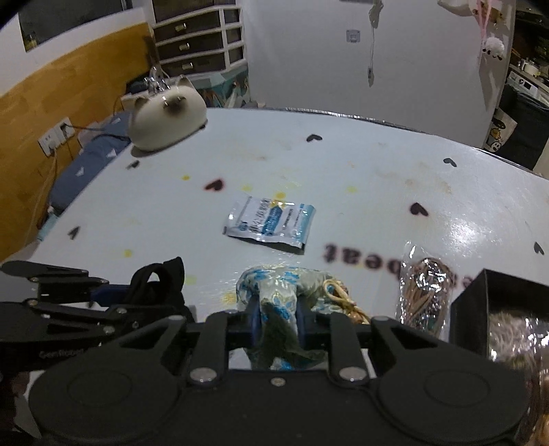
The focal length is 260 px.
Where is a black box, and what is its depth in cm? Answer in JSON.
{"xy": [494, 291], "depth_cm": 17.9}
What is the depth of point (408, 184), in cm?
34.6
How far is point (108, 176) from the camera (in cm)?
43.0
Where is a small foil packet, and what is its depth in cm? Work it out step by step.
Pixel: (266, 220)
Edge pixels: (229, 213), (310, 227)
Apparent span = sqrt((310 - 229)^2 + (227 - 213)^2) = 82 px
Real span: about 10.5 cm
Distance = focal length * real span / apparent span = 260 * 10.5 / 82 = 33.3 cm
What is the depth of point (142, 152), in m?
0.472
